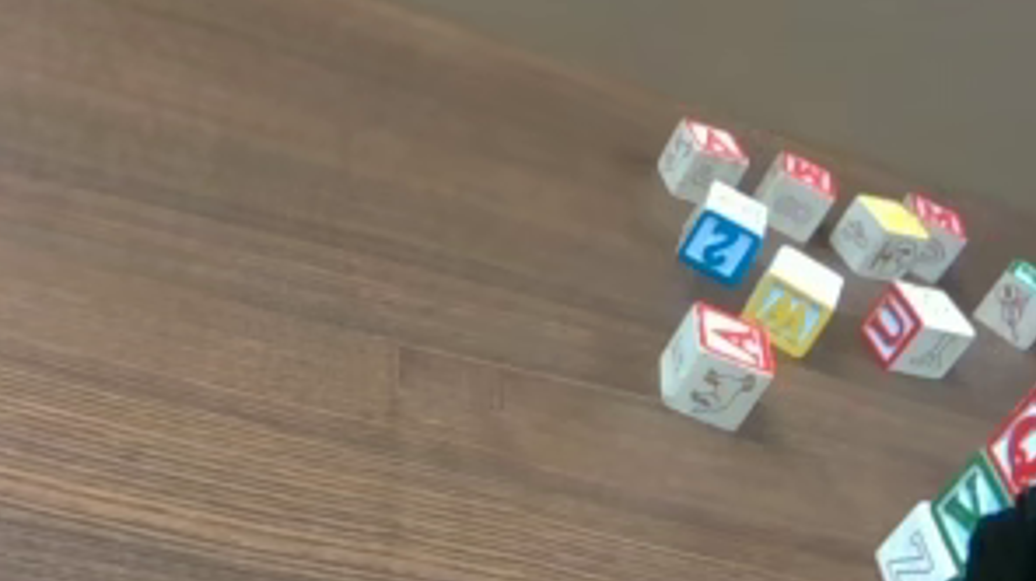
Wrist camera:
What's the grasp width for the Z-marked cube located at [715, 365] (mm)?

about 38 mm

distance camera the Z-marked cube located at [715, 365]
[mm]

about 407 mm

